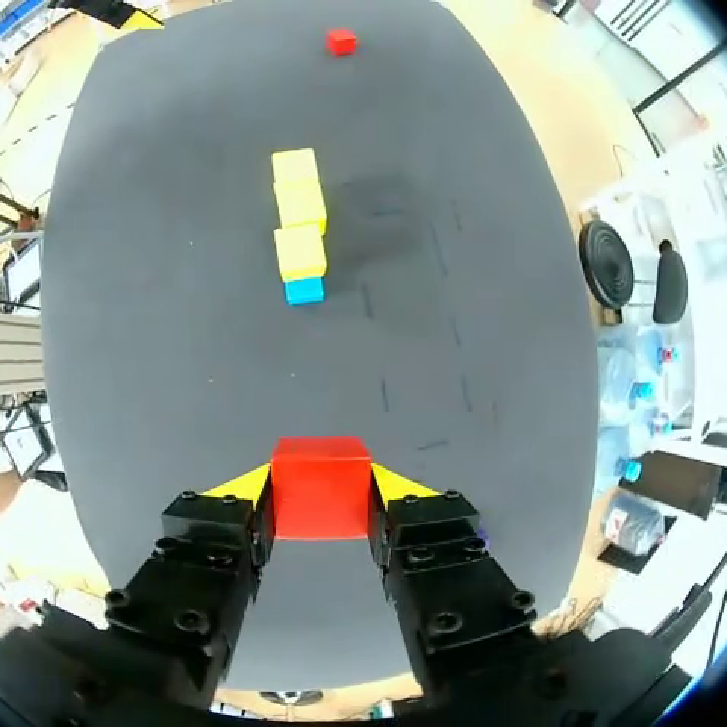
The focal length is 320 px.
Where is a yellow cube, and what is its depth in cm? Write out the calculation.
Position in the image: (300, 250)
Edges: (278, 256), (323, 249)
Size in the image = sqrt((323 - 278)**2 + (256 - 249)**2) = 46 px
Physical size ~ 3.0 cm
Depth = focal length * physical size / size in the image = 320 * 3.0 / 46 = 20.9 cm
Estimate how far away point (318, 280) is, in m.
0.254
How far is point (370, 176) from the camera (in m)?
0.292
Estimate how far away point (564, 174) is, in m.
1.095
